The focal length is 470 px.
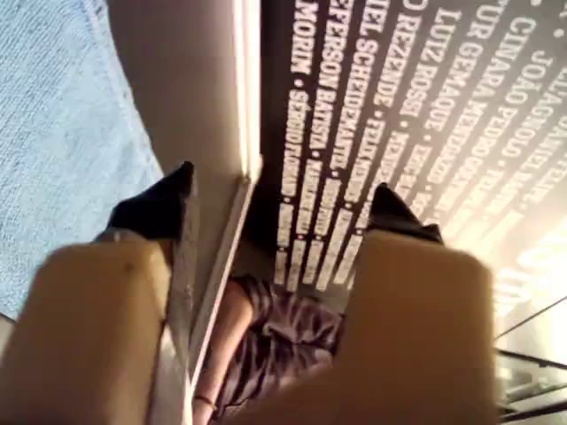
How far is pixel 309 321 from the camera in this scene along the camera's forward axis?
3.959ft

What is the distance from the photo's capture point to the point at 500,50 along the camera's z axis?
1.933ft

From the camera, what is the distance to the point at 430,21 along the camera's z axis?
0.579 m

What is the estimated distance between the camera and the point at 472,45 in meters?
0.592

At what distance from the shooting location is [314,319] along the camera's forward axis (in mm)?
1213

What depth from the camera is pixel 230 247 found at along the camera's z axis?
777 mm

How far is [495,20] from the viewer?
0.556m

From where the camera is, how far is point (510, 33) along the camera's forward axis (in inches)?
22.22

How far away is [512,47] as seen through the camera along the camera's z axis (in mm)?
580
